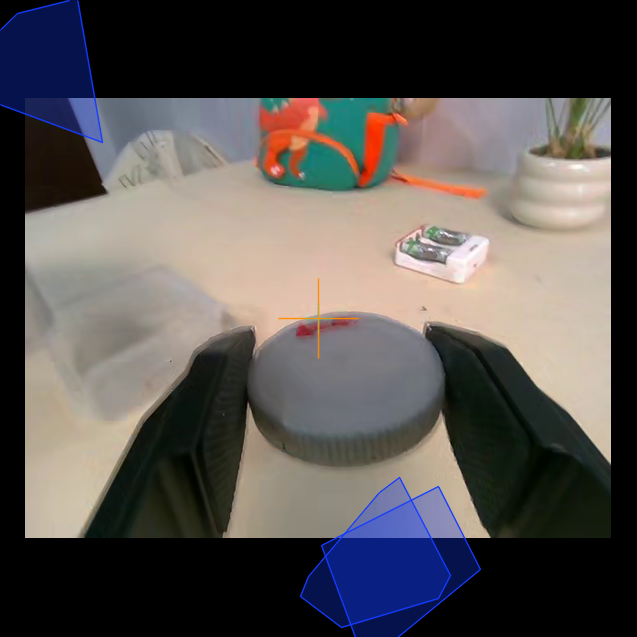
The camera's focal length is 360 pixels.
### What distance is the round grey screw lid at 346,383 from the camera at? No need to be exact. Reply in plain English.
81 mm, roughly.

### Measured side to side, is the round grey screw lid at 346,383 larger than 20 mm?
Yes

